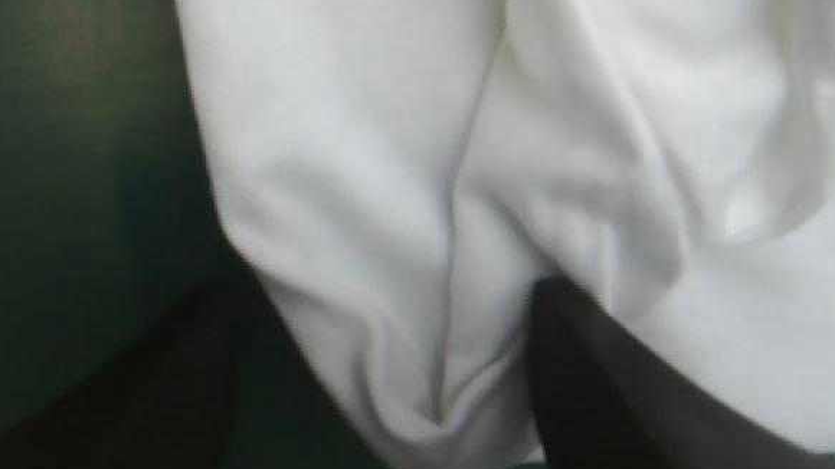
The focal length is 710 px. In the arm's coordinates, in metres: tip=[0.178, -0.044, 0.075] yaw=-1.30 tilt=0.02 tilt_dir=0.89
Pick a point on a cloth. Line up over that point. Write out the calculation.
Cloth: at (494, 64)
Spot straight below the gripper: (393, 329)
Offset right in the image ≈ 0.016 m
Offset up in the image ≈ 0.045 m
Image right, in the arm's axes = (cos(yaw), sin(yaw)) = (cos(-1.30), sin(-1.30)) = (0.267, -0.964)
Image up, in the arm's axes = (-sin(yaw), cos(yaw)) = (0.964, 0.267)
Move = offset right × image right + offset up × image up = 0.016 × (0.267, -0.964) + 0.045 × (0.964, 0.267) = (0.048, -0.003) m
Target = tip + move = (0.178, -0.044) + (0.048, -0.003) = (0.226, -0.047) m
Length of the move = √(0.048² + (-0.003)²) = 0.048 m
Lined up already (within 0.02 m)? 0.048 ≥ 0.02, so no
